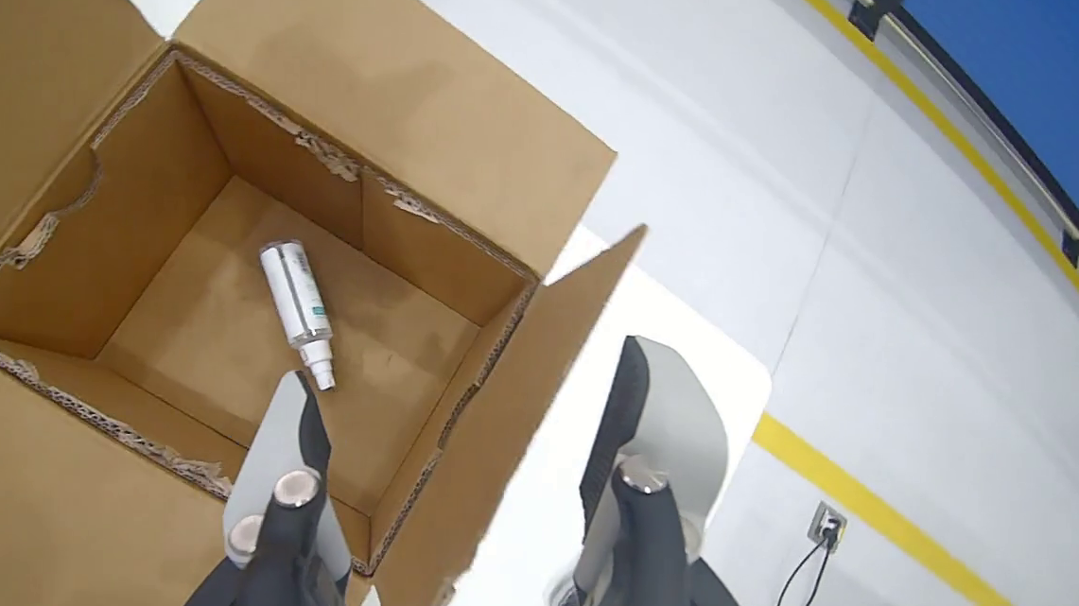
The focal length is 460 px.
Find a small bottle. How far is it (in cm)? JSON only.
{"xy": [284, 262], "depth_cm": 40.0}
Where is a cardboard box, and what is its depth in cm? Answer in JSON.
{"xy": [95, 181], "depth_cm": 29.6}
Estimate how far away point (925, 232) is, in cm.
163.4
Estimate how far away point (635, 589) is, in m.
0.068
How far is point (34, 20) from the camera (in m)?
0.231
